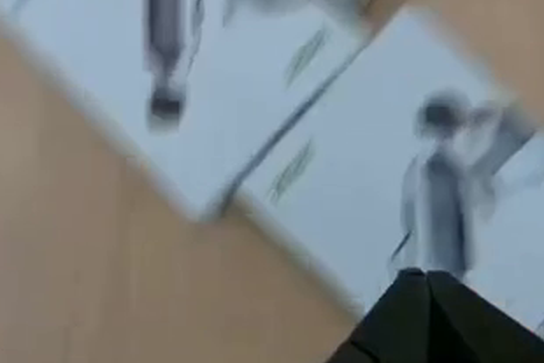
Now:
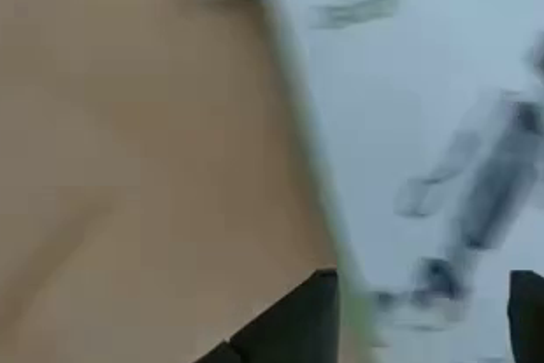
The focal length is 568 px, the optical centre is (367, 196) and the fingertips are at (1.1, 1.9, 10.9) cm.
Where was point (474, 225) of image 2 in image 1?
[454, 257]
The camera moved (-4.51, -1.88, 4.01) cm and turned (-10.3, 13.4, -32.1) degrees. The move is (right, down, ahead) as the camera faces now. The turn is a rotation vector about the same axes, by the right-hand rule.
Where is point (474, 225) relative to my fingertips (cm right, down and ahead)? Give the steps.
Same point in image 1: (454, 257)
Lens distortion: small
With the camera's turn undone = (454, 257) rotated by (10.3, -13.4, 32.1) degrees = (309, 160)
Shift in x = 309 − 474 = -165 px
Pixels from centre = 309 − 367 = -58 px
Depth = (focal length × move right − pixels from centre × move ahead) / shift = (568 × (-4.51) − (-58) × 4.01) / (-165) = (-2561.68 − (-232.58)) / (-165) = -2329.1 / (-165) = 14.1 cm
Right of the camera = (x − centre x) × depth / focal length = (474 − 367) × 14.1 / 568 = 2.7 cm
Down from the camera = (y − centre y) × depth / focal length = (225 − 196) × 14.1 / 568 = 0.7 cm
From the fingertips = (right, down, depth) − fingertips = (2.7, 0.7, 14.1) − (1.1, 1.9, 10.9) = (1.6, -1.2, 3.2) cm
Would closing now pinch that exact spot? no
